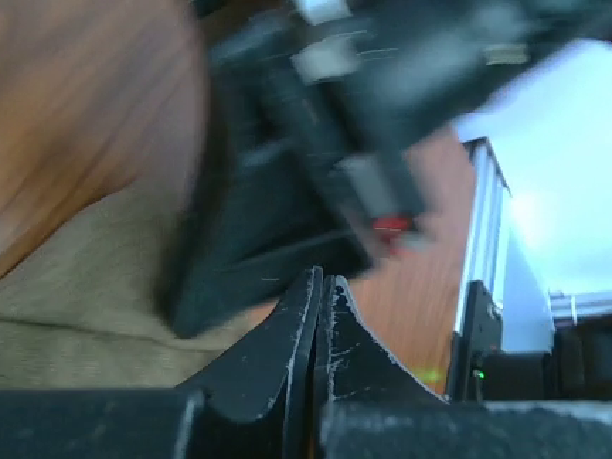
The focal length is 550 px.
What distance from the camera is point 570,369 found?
39.6 cm

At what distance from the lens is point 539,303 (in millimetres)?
708

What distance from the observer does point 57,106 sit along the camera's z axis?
0.20 m

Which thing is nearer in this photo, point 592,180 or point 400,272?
point 400,272

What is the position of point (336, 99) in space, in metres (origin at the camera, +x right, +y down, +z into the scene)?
(0.008, -0.035, 0.146)

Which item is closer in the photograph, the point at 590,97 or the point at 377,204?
the point at 377,204

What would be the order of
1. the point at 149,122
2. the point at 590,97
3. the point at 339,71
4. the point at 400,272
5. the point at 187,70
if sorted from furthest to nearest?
the point at 590,97 → the point at 400,272 → the point at 187,70 → the point at 149,122 → the point at 339,71

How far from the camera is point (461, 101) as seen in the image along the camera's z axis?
0.17m

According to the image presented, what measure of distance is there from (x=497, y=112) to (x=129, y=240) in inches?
19.49

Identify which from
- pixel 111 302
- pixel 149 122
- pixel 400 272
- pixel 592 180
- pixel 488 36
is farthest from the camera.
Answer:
pixel 592 180

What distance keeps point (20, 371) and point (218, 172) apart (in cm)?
8.6

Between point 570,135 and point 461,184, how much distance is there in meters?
0.15

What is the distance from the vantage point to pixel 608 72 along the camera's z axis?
521 millimetres

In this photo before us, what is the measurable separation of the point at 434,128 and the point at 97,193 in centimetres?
12.6

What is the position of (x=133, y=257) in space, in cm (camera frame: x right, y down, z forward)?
(-6.5, 1.0, 21.6)

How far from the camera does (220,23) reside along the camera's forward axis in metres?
0.14

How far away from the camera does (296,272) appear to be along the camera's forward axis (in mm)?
196

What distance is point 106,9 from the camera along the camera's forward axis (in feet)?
0.74

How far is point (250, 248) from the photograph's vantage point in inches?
7.35

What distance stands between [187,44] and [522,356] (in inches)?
13.93

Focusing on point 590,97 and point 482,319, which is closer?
point 482,319

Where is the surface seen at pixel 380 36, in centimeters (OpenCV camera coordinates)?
(2.1, -5.4, 14.9)

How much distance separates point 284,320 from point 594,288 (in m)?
0.74
